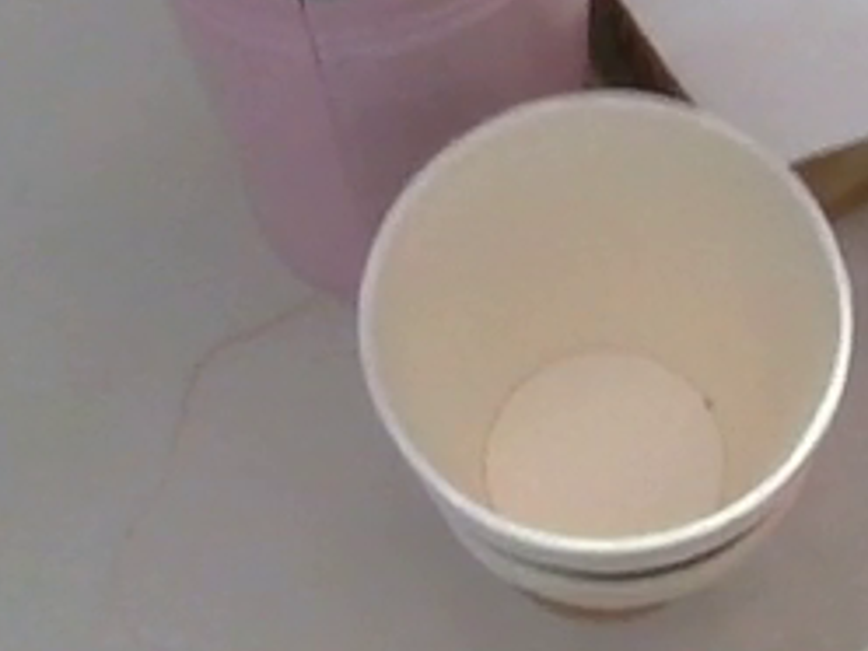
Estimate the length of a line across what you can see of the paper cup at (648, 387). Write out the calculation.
Real size ≈ 9.0 cm
Opposite edges: (477, 130), (747, 535)
Size in pixels = √((747 − 477)² + (535 − 130)²) = 487 px
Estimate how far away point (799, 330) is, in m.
0.27
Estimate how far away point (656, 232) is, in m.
0.29
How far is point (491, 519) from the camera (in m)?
0.23
